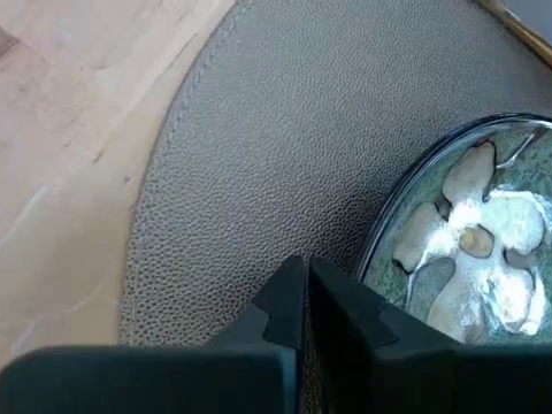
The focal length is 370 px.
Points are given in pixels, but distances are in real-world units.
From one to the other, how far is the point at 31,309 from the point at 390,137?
0.128 meters

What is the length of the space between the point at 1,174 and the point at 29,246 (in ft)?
0.065

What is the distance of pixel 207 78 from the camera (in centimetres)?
11.9

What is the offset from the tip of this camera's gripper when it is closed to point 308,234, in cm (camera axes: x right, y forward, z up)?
(0.0, 1.4, 1.1)

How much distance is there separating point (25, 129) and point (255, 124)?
0.065 m

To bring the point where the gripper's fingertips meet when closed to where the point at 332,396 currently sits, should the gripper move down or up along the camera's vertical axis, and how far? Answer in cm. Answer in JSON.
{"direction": "down", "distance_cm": 2.0}

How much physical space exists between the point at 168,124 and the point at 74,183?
3.1 cm

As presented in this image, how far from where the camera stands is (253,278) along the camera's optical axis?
11.4 cm

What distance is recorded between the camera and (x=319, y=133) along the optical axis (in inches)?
5.15

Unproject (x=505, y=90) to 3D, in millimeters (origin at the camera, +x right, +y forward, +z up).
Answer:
(106, 171, 54)

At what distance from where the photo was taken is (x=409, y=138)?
0.145 metres

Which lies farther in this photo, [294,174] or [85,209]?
[294,174]

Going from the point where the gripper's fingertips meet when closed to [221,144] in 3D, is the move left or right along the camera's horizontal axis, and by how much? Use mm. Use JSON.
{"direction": "left", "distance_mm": 27}

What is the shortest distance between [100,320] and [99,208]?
0.031m

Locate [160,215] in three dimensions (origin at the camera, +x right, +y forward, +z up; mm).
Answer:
(-34, 108, -3)

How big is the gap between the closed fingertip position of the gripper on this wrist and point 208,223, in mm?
34

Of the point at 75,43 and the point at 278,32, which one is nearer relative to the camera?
the point at 75,43

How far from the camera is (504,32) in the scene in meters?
0.178

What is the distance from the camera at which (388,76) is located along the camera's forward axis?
0.480ft

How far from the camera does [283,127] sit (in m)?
0.126

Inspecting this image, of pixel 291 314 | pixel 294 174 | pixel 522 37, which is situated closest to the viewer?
pixel 291 314

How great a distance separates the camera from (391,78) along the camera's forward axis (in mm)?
147

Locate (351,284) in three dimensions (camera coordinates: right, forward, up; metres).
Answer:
(0.017, 0.083, -0.017)

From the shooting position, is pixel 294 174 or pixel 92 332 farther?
pixel 294 174

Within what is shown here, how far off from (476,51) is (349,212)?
10.5 centimetres

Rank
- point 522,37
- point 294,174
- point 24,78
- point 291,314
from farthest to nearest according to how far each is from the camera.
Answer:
point 522,37, point 294,174, point 24,78, point 291,314

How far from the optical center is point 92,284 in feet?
0.332
